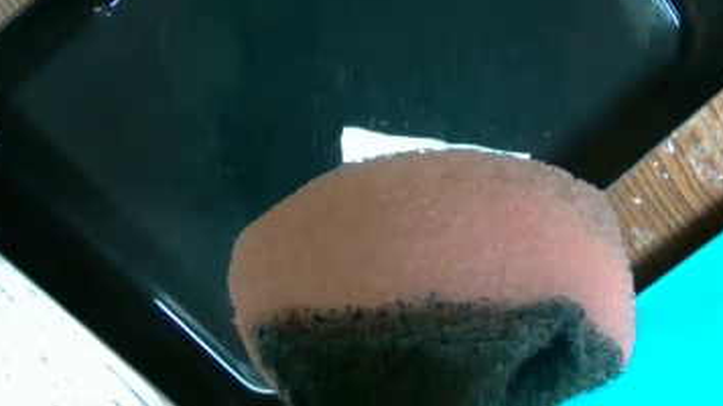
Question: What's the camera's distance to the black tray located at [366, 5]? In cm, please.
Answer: It's about 26.6 centimeters away.

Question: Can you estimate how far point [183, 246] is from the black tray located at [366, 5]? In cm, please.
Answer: Best guess: 12.5 centimeters.

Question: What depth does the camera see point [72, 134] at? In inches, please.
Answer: Approximately 10.5 inches.

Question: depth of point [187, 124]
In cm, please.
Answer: Maybe 27.0 centimeters.

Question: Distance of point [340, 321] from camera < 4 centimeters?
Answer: no

